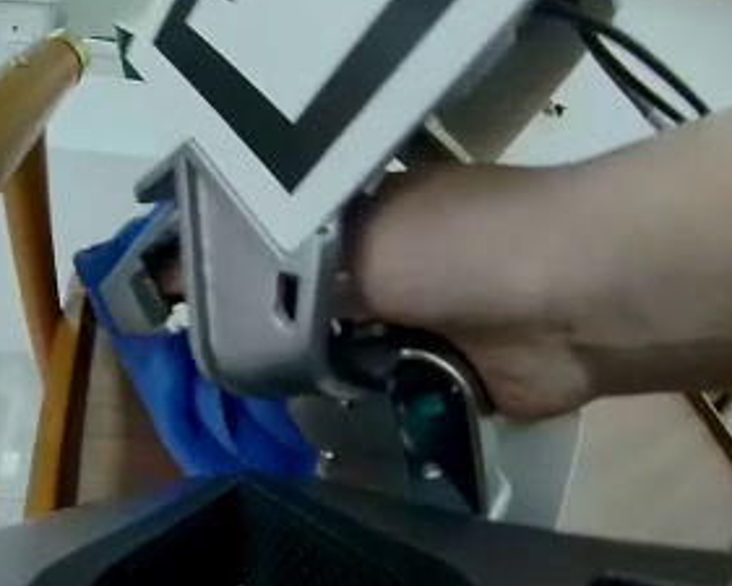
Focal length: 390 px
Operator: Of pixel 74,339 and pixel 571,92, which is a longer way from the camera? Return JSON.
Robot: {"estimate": "pixel 571,92"}
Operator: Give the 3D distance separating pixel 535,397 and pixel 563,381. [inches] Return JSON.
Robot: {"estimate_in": 0.4}
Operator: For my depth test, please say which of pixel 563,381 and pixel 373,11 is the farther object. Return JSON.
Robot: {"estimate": "pixel 563,381"}
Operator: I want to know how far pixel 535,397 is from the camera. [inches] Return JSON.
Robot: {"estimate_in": 4.4}
